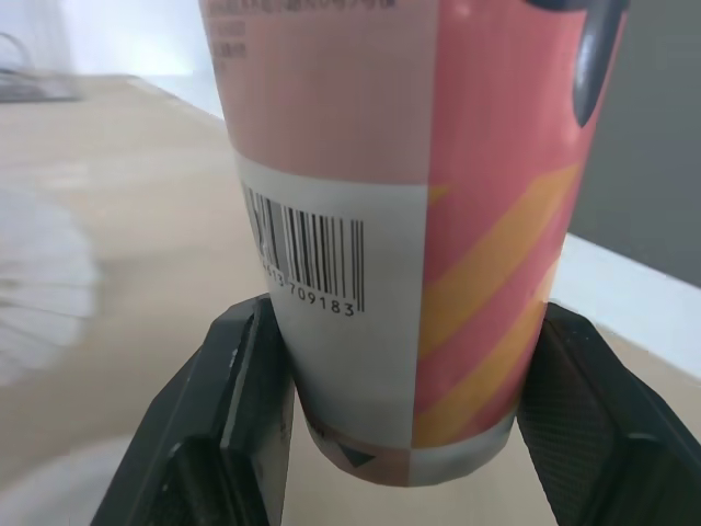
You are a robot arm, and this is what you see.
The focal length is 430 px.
Question: So how far is point 388,449 from point 598,507 (centimeters)? Roughly is fine. Return JSON.
Answer: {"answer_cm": 3}

Question: For the log: distance between point 220,322 and point 389,376 (centimeters)? Roughly is fine. Return JSON.
Answer: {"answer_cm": 3}

Question: How much distance separates the camera from point 598,507 (centimeters)? Roughly is fine. Return JSON.
Answer: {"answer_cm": 6}

